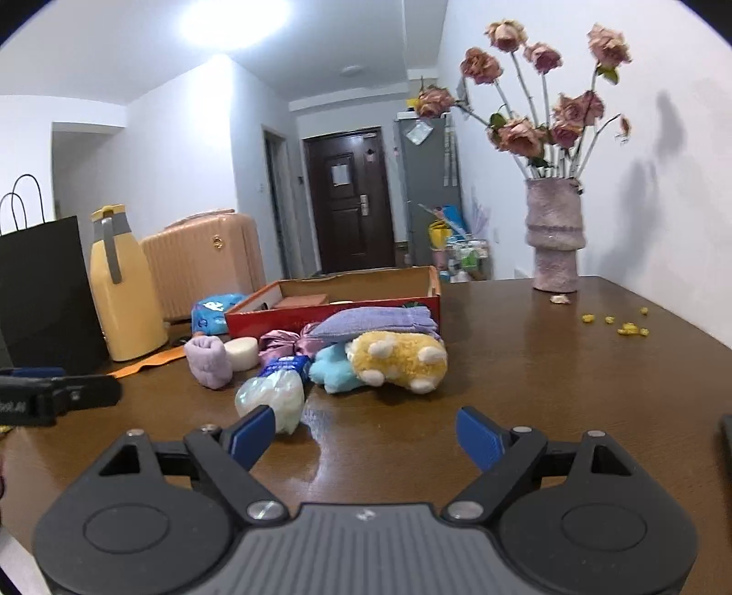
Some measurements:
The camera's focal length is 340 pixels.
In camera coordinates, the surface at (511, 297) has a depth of 629 millimeters.
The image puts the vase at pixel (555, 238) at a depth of 580 millimeters.
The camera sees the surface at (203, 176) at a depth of 2614 millimeters.
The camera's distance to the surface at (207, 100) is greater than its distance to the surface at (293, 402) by 2056 millimeters.
